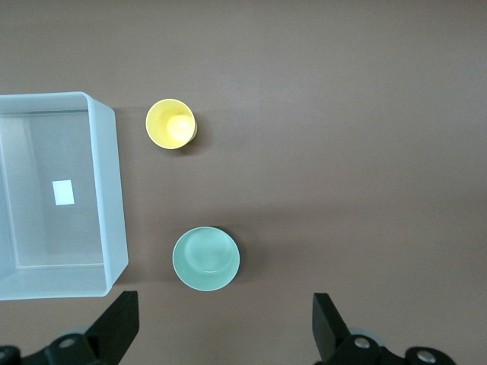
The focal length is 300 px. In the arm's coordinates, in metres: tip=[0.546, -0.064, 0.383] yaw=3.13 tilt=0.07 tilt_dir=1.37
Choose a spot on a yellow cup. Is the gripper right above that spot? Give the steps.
Yellow cup: pixel (171, 125)
Spot straight below the gripper: (243, 187)
Offset right in the image ~ -0.124 m
Offset up in the image ~ 0.115 m
Image right, in the arm's axes = (cos(yaw), sin(yaw)) = (cos(3.13), sin(3.13)) = (-1.000, 0.012)
Image up, in the arm's axes = (-sin(yaw), cos(yaw)) = (-0.012, -1.000)
Move = offset right * image right + offset up * image up = -0.124 * (-1.000, 0.012) + 0.115 * (-0.012, -1.000) = (0.123, -0.116) m
Goal = tip + move = (0.546, -0.064) + (0.123, -0.116) = (0.669, -0.180) m
Length of the move = sqrt(0.123**2 + (-0.116)**2) = 0.169 m
Lined up (within 0.02 m)? 0.169 >= 0.02, so no
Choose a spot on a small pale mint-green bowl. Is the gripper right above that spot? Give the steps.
Small pale mint-green bowl: pixel (205, 254)
Spot straight below the gripper: (243, 187)
Offset right in the image ~ -0.075 m
Offset up in the image ~ -0.130 m
Image right, in the arm's axes = (cos(yaw), sin(yaw)) = (cos(3.13), sin(3.13)) = (-1.000, 0.012)
Image up, in the arm's axes = (-sin(yaw), cos(yaw)) = (-0.012, -1.000)
Move = offset right * image right + offset up * image up = -0.075 * (-1.000, 0.012) + (-0.130) * (-0.012, -1.000) = (0.077, 0.129) m
Goal = tip + move = (0.546, -0.064) + (0.077, 0.129) = (0.623, 0.065) m
Length of the move = sqrt(0.077**2 + 0.129**2) = 0.150 m
Lined up (within 0.02 m)? 0.150 >= 0.02, so no
